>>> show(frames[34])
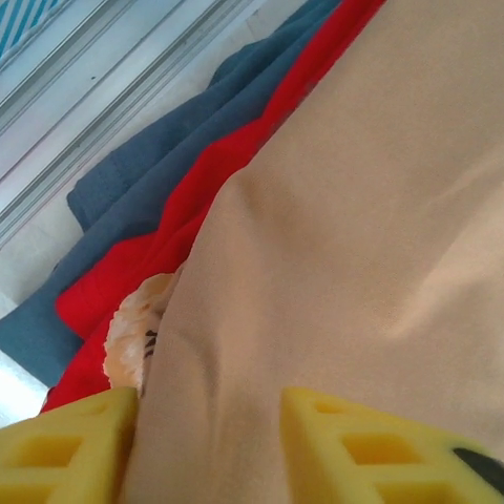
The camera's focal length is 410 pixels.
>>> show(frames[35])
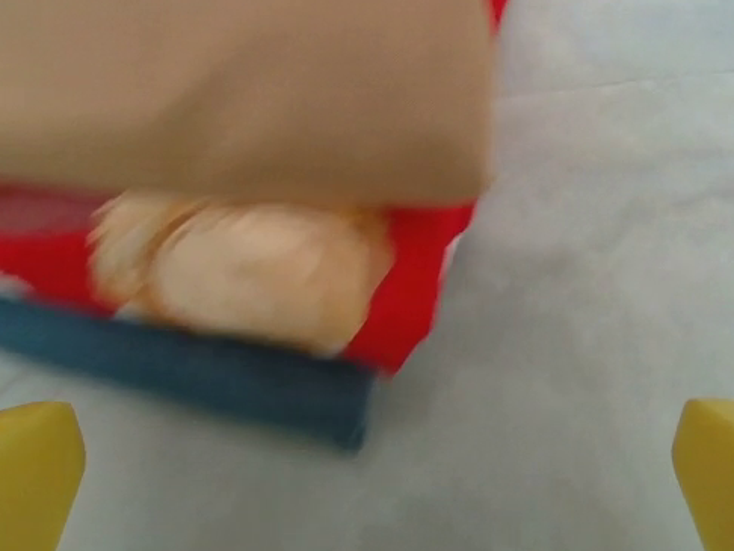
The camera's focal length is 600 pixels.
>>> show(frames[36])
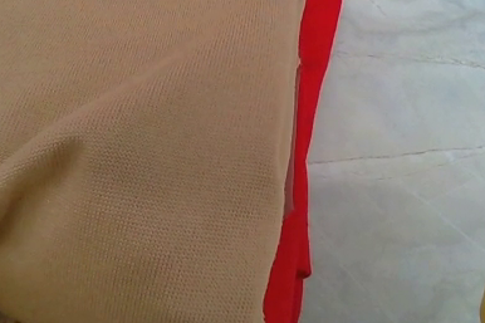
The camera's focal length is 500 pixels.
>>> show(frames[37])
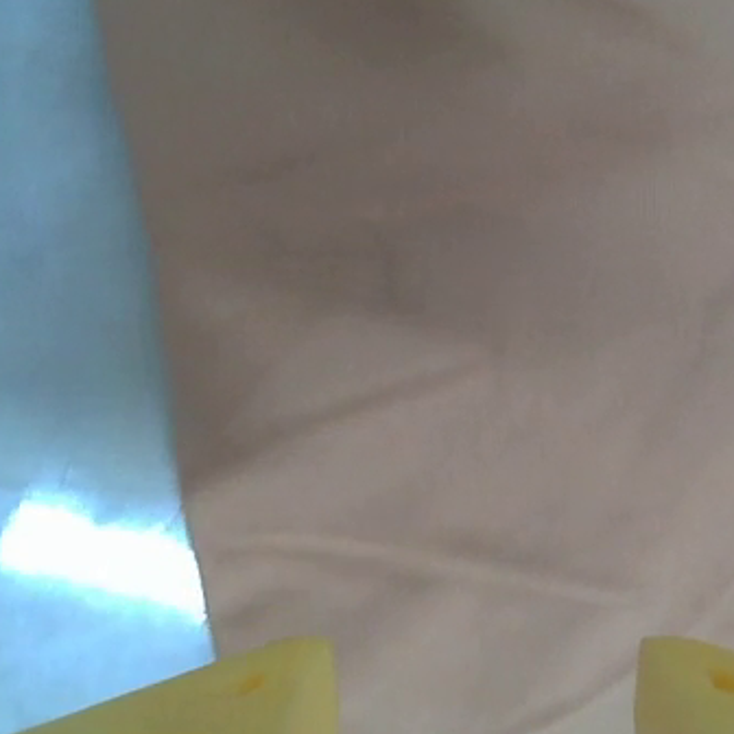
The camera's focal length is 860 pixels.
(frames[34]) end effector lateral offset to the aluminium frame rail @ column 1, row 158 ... Left by 8.7 centimeters
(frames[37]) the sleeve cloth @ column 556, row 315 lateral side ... Right
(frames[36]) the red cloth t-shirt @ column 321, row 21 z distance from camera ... 17.9 centimeters
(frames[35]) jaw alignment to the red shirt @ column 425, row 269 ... Right by 0.9 centimeters, up by 1.2 centimeters
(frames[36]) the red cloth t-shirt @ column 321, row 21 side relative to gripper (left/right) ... Right
